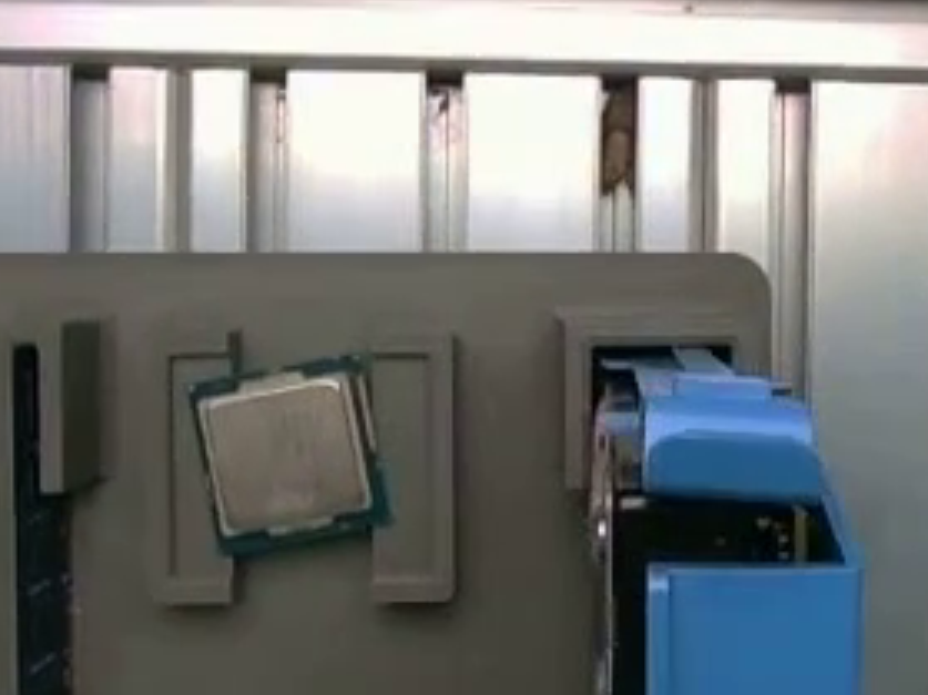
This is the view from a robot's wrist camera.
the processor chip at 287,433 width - 4 cm
